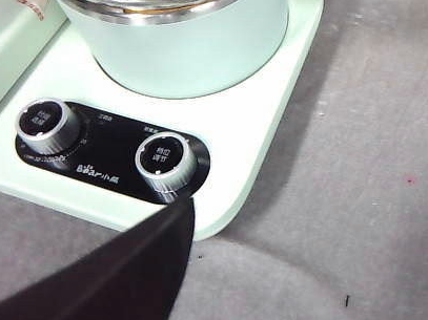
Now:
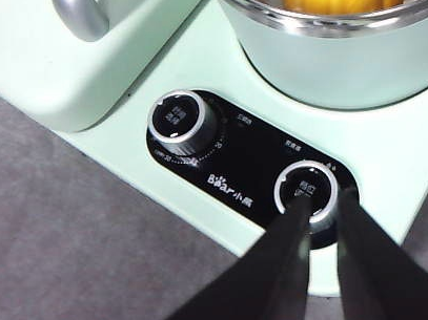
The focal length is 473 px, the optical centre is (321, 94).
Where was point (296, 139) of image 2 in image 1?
[153, 125]
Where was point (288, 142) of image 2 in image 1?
[146, 128]
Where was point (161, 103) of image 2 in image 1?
[26, 111]
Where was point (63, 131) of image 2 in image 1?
out of view
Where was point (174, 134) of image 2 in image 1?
[40, 133]
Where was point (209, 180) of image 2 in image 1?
[78, 170]
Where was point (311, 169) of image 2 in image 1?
[164, 137]
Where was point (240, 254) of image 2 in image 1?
[110, 221]
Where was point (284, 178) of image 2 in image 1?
[143, 149]
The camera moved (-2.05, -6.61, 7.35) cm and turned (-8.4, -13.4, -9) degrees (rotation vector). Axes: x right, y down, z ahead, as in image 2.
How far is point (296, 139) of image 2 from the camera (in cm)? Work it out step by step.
In image 1: (153, 125)
Lens distortion: small
Corrected for the turn = (153, 125) rotated by (8.4, 13.4, 9) degrees = (272, 39)
Shift in y = 39 − 139 = -100 px
Pixels from centre = 39 − 94 = -55 px
Depth = (focal length × move down − pixels from centre × move ahead) / shift = (473 × (-6.61) − (-55) × 7.35) / (-100) = (-3126.53 − (-404.25)) / (-100) = -2722.28 / (-100) = 27.2 cm
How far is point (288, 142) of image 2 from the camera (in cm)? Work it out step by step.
In image 1: (146, 128)
Lens distortion: small
Corrected for the turn = (146, 128) rotated by (8.4, 13.4, 9) degrees = (265, 41)
Shift in y = 41 − 142 = -101 px
Pixels from centre = 41 − 94 = -53 px
Depth = (focal length × move down − pixels from centre × move ahead) / shift = (473 × (-6.61) − (-53) × 7.35) / (-101) = (-3126.53 − (-389.55)) / (-101) = -2736.98 / (-101) = 27.1 cm
